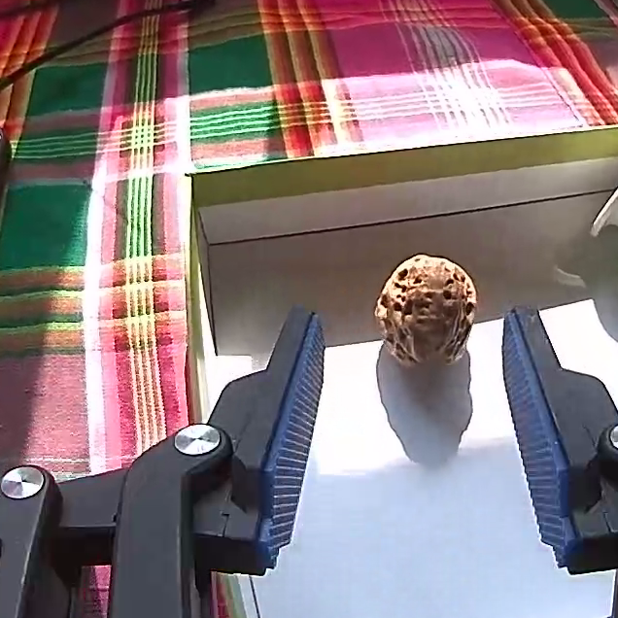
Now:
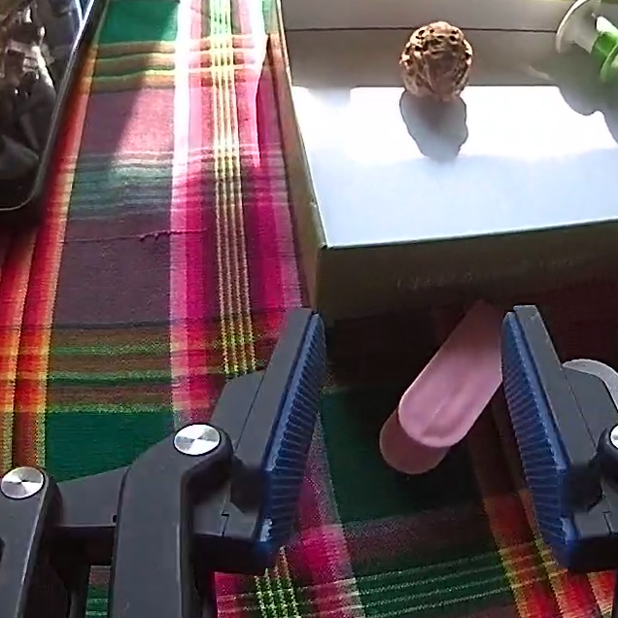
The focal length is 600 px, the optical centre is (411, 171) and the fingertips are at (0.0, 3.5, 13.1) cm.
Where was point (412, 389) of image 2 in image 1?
out of view
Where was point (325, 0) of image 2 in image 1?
[269, 207]
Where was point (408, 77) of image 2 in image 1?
[387, 341]
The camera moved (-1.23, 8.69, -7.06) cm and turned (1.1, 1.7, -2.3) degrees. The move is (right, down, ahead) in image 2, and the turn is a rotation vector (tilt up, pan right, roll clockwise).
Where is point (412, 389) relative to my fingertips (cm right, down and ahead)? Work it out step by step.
Same point in image 1: out of view, so can't triangulate
Depth by eye ≈ 13.4 cm
Right of the camera ≈ 0.0 cm
Down from the camera ≈ 5.1 cm
Offset = (right, down, depth) − fingertips = (0.0, 5.1, 13.4) − (0.0, 3.5, 13.1) = (0.0, 1.6, 0.3) cm
If I closed now, would that point be between the fingertips? maybe
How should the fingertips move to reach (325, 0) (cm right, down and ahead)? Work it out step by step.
Same point in image 1: (269, 207)
Lens distortion: small
With the camera's turn undone = (269, 207) rotated by (-1.1, -1.7, 2.3) degrees = (248, 213)
Shift in y = 213 − 0 = 213 px
Pixels from centre = 213 − 171 = 42 px
Depth = (focal length × move down − pixels from centre × move ahead) / shift = (600 × 8.69 − 42 × (-7.06)) / 213 = (5214 − (-296.52)) / 213 = 5510.52 / 213 = 25.9 cm
Right of the camera ≈ -3.9 cm
Down from the camera ≈ -7.7 cm
Offset = (right, down, depth) − fingertips = (-3.9, -7.7, 25.9) − (0.0, 3.5, 13.1) = (-3.9, -11.2, 12.8) cm
If I closed now, would that point be between the fingertips? no
